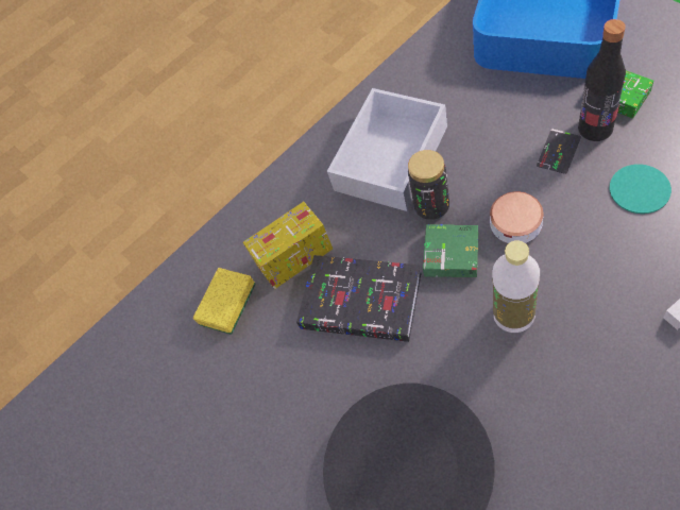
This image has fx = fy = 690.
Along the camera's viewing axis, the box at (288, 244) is 43.4 inches out.
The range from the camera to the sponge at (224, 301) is 44.7 inches.
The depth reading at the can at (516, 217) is 43.2 inches.
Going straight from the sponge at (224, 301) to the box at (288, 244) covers 5.6 inches.
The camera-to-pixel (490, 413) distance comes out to 38.9 inches.
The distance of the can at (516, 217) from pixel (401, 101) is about 12.4 inches.
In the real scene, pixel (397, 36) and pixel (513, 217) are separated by 62.8 inches, point to point.
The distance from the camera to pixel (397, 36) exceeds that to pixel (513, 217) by 55.7 inches.
